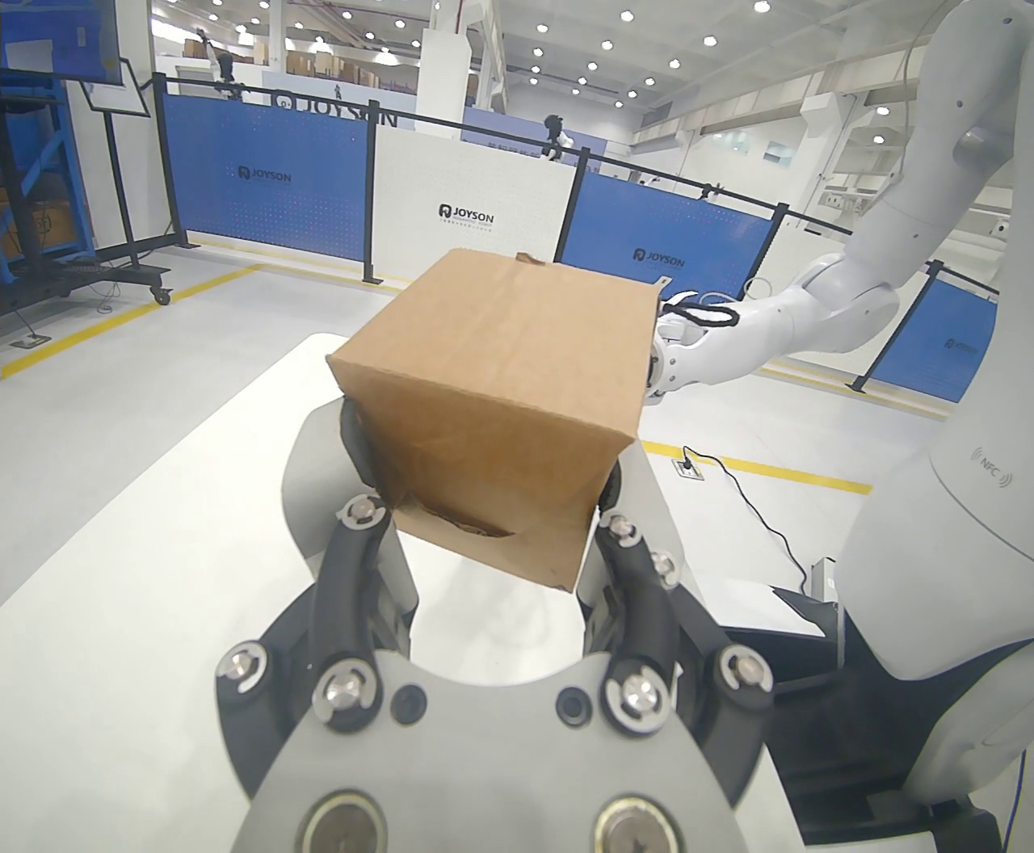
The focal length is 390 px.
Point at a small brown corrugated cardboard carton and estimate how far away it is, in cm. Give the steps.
Location: (497, 386)
Edge pixels: (333, 372), (629, 442)
Apparent size = √((629 − 333)² + (442 − 372)²) = 304 px
Physical size ≈ 7.5 cm
Distance = focal length × physical size / apparent size = 390 × 7.5 / 304 = 9.6 cm
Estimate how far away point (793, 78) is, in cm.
389.3
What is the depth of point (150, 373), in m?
1.532
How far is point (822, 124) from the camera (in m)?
3.516
